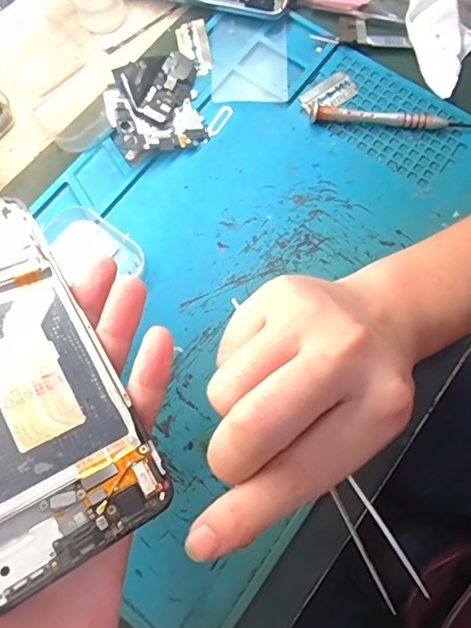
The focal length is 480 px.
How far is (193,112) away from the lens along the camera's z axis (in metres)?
0.33

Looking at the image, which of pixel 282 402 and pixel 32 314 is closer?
pixel 282 402

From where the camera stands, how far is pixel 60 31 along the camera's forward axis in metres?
0.36

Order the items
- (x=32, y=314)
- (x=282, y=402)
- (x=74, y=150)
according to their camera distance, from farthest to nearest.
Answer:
(x=74, y=150), (x=32, y=314), (x=282, y=402)

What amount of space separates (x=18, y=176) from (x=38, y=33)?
12.1 centimetres

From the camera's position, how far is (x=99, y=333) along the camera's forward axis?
8.15 inches

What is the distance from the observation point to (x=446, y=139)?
1.095 feet

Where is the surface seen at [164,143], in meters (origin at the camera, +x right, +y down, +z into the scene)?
(-0.048, -0.114, 0.318)

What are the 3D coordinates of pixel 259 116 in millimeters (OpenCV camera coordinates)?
(17, -140, 337)

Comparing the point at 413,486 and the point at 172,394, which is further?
the point at 413,486

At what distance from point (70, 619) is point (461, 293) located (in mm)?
220

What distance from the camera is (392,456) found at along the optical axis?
0.29 meters

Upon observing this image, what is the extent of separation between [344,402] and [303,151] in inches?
8.43

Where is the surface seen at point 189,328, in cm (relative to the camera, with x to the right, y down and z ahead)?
(-2.8, 0.9, 29.9)

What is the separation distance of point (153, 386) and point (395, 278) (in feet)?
0.43

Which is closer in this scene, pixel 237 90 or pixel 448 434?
pixel 237 90

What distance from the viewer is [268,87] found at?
0.34 m

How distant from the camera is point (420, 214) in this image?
0.32 meters

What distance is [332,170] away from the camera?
325 mm

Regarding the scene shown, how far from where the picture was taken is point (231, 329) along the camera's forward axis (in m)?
0.21

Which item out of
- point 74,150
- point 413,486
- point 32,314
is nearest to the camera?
point 32,314

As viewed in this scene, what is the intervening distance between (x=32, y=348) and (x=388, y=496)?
16.60 inches

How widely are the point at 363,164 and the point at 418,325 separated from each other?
143mm
